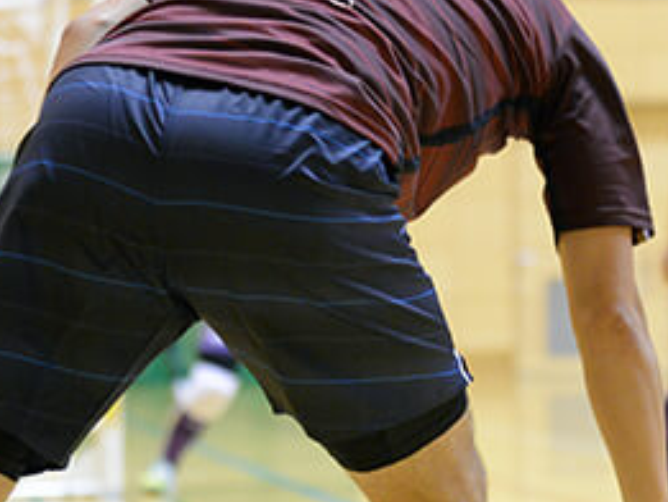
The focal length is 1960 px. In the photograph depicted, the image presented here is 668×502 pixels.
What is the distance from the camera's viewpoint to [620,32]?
1721 centimetres

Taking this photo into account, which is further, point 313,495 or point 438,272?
point 438,272

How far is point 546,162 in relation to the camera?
2.36 m

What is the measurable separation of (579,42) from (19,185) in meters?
0.69

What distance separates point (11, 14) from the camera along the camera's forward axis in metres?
13.4

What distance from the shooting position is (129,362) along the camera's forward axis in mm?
2161

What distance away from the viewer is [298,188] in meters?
2.09

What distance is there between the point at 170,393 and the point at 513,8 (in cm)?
1407

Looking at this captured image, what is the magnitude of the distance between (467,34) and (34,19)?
28.4ft

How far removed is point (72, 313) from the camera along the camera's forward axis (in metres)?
2.11

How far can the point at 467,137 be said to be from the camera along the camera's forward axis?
2.34m

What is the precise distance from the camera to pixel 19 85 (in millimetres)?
13194

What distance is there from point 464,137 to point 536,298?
1465 cm

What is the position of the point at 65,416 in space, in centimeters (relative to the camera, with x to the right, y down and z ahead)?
(-29, 18, 212)

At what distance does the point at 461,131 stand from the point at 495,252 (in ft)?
49.4

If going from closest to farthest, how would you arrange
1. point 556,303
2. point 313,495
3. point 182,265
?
point 182,265 → point 313,495 → point 556,303

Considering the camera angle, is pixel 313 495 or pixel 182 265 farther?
pixel 313 495

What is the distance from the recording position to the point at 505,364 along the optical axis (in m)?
17.1

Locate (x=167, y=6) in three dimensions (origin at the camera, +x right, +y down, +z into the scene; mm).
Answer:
(-194, -286, 2322)

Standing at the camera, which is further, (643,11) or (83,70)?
(643,11)

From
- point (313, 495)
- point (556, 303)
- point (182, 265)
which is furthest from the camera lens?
point (556, 303)

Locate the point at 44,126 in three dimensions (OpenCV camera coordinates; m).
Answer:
(-0.31, -0.13, 2.15)

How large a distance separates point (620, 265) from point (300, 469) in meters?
7.01
